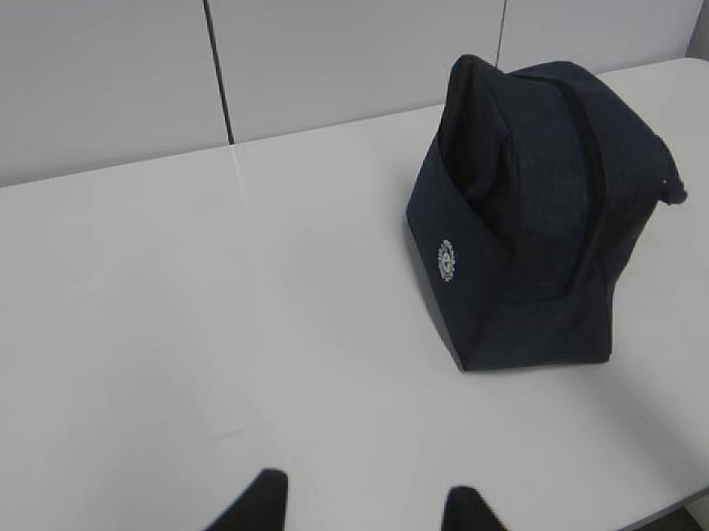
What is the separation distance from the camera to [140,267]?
1.507 feet

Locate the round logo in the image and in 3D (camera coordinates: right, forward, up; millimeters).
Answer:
(445,260), at (66, 399, -7)

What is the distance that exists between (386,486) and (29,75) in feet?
1.489

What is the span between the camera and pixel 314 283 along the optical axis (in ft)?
1.481

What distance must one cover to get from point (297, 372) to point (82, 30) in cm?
35.3

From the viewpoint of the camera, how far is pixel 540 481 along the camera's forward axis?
0.341m

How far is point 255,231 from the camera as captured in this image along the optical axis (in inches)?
19.22

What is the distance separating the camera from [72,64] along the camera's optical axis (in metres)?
0.491

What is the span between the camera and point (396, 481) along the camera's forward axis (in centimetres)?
34.2

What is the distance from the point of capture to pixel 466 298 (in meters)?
0.373

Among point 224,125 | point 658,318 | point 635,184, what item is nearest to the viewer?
point 635,184

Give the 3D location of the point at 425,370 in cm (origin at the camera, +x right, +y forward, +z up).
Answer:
(5.1, 39.8, -8.8)

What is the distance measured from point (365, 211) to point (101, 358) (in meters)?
0.252

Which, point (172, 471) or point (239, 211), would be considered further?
point (239, 211)

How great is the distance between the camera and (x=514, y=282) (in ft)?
1.116

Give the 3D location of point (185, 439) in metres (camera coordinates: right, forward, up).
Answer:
(-0.113, 0.363, -0.126)

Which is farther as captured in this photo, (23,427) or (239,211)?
(239,211)

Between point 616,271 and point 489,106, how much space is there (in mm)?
133
